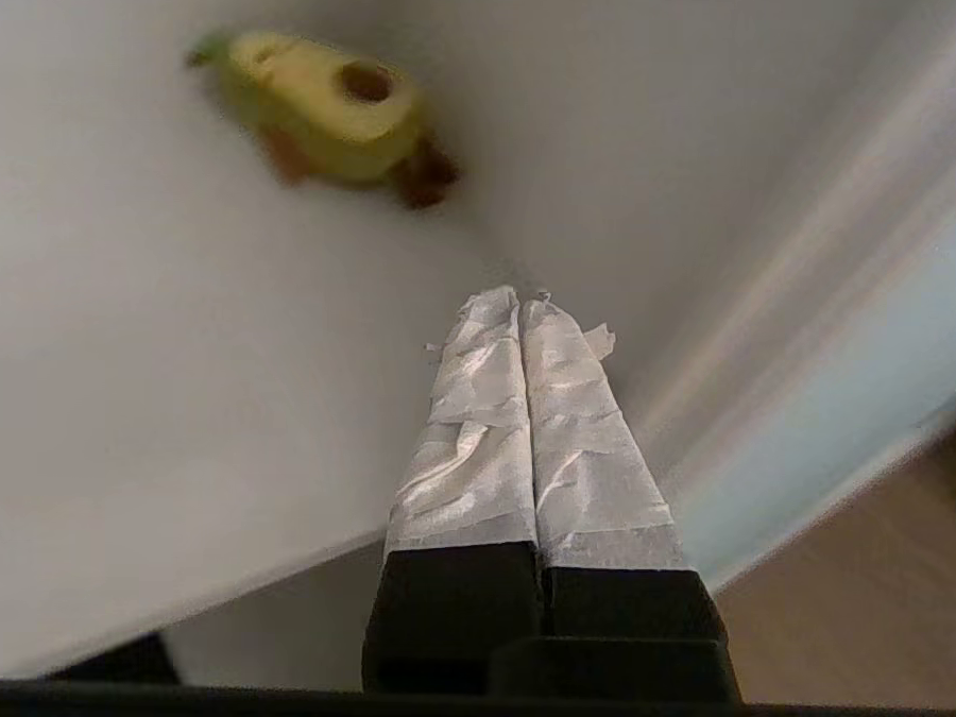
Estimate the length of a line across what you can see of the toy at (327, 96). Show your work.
Real span: about 13.9 cm
Edge pixels: (307, 176), (339, 50)
Apparent span = sqrt((339 - 307)^2 + (176 - 50)^2) = 130 px
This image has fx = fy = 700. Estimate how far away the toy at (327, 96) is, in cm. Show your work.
Depth = focal length * real span / apparent span = 700 * 13.9 / 130 = 74.8 cm
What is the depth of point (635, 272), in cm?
63.7
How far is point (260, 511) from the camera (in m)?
0.42
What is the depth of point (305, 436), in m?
0.48
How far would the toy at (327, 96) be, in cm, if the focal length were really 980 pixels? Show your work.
Depth = focal length * real span / apparent span = 980 * 13.9 / 130 = 104.8 cm
